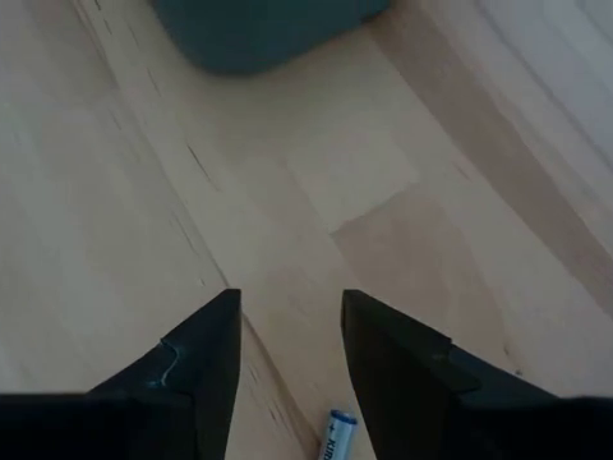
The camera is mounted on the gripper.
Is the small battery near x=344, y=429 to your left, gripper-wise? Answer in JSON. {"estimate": false}
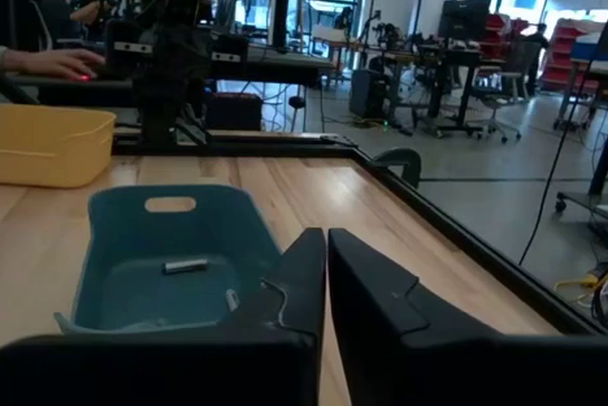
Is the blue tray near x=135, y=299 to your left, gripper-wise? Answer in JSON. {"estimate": true}
